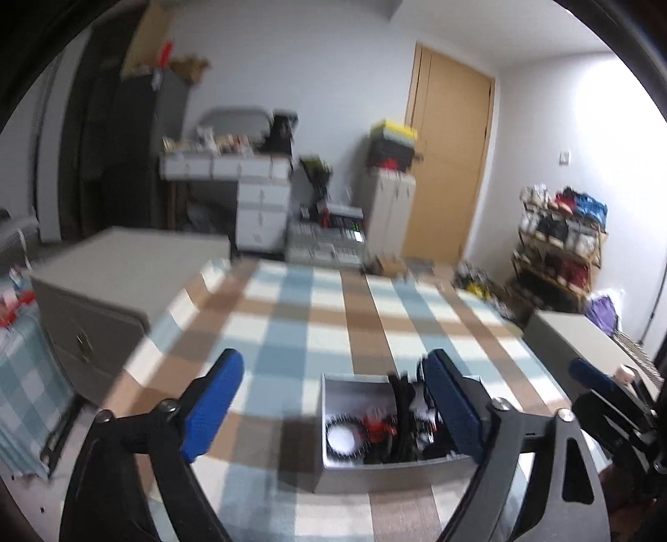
distance from camera to the spot at pixel (418,202), in centimeters?
Answer:
215 centimeters
What's the camera depth reading for the worktop at (292,317), in centimeters?
Answer:
42 centimeters
The grey box at (354,473) is how far from the camera, in centimeters?
Answer:
15 centimeters
How far is the grey box at (354,473) away from the worktop at (292,317), in centimeters?
Answer:
30 centimeters
Where along the depth axis is the spot at pixel (483,230), counting from the camera, in centimeters?
Answer:
217 centimeters
